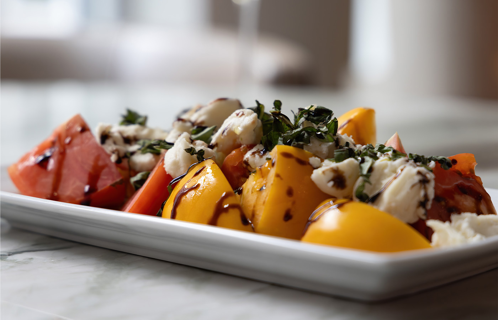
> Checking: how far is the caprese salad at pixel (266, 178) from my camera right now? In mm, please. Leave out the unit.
364
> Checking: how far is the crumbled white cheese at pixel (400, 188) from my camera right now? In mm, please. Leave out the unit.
332
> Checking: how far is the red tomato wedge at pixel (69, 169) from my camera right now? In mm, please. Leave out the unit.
449
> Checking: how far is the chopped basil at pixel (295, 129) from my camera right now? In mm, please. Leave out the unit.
386
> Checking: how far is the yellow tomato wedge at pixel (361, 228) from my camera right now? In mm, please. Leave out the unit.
312
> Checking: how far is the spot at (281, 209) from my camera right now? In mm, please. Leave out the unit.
350
